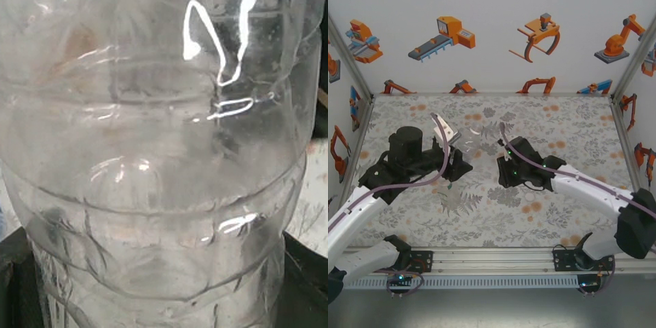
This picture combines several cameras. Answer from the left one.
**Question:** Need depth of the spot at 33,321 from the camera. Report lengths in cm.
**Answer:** 10.6

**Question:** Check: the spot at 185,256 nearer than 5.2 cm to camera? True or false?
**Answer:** false

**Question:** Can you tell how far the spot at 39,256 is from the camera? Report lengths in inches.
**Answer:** 4.4

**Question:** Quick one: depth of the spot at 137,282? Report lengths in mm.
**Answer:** 77

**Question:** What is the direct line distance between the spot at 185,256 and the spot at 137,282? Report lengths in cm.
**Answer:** 0.9

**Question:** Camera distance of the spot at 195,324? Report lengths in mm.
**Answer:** 79

